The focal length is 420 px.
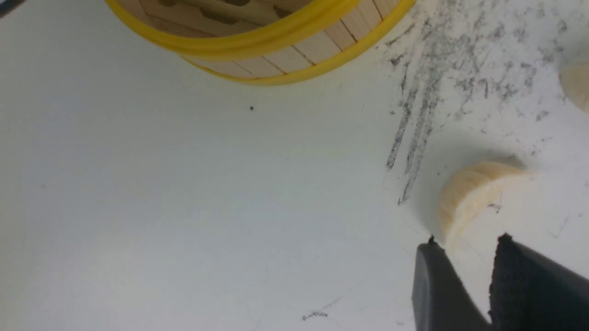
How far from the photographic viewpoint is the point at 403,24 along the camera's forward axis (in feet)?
0.817

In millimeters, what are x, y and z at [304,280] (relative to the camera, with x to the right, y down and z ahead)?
(1, 67, 259)

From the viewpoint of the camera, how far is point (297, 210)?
265mm

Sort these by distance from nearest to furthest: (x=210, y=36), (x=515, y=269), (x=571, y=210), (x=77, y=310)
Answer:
(x=515, y=269) → (x=571, y=210) → (x=210, y=36) → (x=77, y=310)

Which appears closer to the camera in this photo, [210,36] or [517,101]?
[517,101]

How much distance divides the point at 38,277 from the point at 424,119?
1.071 ft

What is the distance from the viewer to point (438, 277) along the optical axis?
0.093 meters

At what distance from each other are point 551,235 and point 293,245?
14.2 cm

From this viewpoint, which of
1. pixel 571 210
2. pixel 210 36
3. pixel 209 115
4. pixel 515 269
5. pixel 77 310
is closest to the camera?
pixel 515 269

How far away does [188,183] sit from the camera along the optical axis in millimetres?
296

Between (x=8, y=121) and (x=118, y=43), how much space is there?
0.134 m

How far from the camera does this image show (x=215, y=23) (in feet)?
0.854

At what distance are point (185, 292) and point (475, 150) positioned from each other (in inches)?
8.24

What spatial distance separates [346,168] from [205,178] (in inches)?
4.01

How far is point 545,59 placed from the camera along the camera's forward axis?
0.722 feet

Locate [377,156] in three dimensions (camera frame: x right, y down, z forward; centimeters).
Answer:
(4.4, -1.0, 24.9)

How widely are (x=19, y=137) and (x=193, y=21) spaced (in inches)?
8.37

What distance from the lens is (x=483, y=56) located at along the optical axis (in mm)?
231

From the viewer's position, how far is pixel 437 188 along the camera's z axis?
23.5 centimetres

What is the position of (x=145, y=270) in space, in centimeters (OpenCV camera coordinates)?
(-11.5, 7.0, 30.4)

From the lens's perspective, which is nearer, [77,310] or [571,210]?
[571,210]

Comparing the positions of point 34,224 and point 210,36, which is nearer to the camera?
point 210,36

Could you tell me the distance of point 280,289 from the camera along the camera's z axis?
10.41 inches
